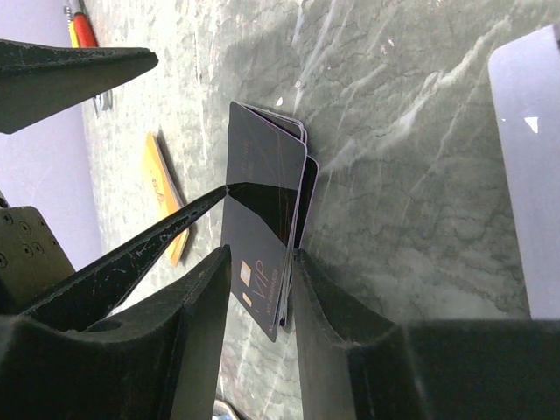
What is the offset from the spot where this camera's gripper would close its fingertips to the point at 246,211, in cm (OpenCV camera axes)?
(-0.8, -1.7, 2.3)

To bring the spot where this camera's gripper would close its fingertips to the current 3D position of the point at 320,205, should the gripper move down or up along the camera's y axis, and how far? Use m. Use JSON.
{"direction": "up", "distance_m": 0.020}

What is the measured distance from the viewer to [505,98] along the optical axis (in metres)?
0.07

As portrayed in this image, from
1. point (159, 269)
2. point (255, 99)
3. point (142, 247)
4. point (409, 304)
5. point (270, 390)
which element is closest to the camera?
point (409, 304)

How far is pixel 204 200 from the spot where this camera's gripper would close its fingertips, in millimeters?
35

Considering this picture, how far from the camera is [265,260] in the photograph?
6.55 inches

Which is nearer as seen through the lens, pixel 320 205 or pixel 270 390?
pixel 320 205

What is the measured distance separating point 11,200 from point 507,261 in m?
0.72

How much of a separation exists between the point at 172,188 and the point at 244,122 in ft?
0.38

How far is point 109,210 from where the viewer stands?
541 mm

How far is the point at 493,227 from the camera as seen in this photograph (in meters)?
0.09

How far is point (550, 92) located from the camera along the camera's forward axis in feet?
0.21

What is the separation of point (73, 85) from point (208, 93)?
2.70 inches

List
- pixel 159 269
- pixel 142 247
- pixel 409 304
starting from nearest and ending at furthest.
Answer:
pixel 409 304 < pixel 142 247 < pixel 159 269

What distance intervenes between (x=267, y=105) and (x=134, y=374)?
0.13m

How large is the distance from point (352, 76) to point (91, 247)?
69.7 cm

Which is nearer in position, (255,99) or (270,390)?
(255,99)

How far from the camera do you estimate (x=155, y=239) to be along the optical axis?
14.2cm

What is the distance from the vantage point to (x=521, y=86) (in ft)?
0.23

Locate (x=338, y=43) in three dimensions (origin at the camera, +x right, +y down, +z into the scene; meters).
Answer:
(0.018, -0.052, 0.118)

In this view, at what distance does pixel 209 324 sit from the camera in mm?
104

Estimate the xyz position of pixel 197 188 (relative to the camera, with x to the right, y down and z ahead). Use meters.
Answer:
(-0.052, -0.013, 0.238)

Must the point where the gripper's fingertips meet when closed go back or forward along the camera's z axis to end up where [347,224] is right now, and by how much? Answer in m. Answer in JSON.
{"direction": "back", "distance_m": 0.021}

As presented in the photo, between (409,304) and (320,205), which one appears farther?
(320,205)

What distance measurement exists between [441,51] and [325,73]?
0.140 feet

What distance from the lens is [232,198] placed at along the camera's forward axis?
0.18m

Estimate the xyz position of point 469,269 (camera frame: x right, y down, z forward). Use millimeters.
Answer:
(47, 15, 94)
